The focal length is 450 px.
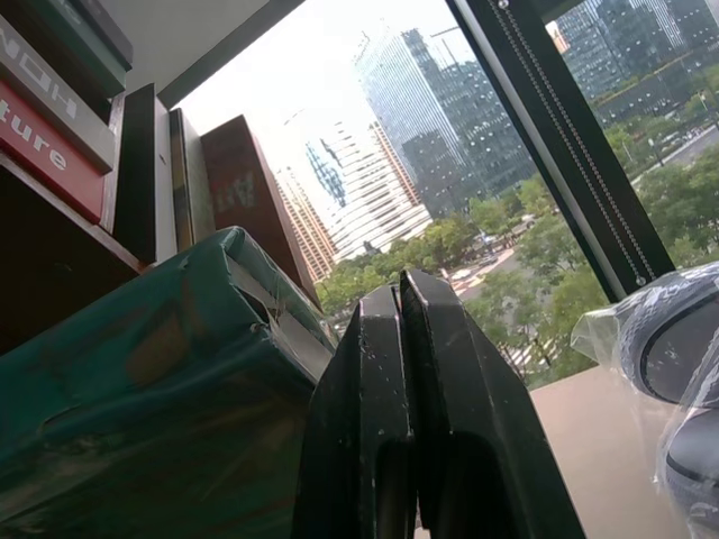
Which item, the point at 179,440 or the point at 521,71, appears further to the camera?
the point at 521,71

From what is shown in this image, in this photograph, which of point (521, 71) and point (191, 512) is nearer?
point (191, 512)

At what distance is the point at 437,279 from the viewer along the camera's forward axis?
9.1 centimetres

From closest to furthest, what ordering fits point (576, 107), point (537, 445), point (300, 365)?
1. point (537, 445)
2. point (300, 365)
3. point (576, 107)

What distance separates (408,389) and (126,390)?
52mm

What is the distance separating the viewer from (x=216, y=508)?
0.329ft

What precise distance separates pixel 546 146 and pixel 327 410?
849mm

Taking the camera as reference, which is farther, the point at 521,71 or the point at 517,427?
the point at 521,71

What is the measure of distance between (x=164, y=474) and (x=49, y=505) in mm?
27

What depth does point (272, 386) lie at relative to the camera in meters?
0.080

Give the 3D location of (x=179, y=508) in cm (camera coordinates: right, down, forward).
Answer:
(-4.1, 5.3, 9.8)

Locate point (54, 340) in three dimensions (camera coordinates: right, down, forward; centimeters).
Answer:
(-6.3, 1.5, 9.1)

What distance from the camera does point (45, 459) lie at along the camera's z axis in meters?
0.083

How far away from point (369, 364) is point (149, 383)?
1.65 inches

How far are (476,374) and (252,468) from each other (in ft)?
0.182

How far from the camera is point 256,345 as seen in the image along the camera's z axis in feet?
0.271

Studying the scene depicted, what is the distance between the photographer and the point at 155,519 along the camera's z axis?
0.100 meters

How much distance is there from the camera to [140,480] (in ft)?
0.297

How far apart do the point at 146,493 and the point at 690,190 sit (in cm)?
100.7

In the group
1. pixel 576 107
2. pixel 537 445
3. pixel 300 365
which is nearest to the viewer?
pixel 537 445

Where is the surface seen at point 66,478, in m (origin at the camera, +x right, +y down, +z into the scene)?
(-0.059, 0.042, 0.088)

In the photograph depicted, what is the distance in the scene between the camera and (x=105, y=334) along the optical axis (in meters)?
0.088

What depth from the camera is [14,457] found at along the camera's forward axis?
0.082m
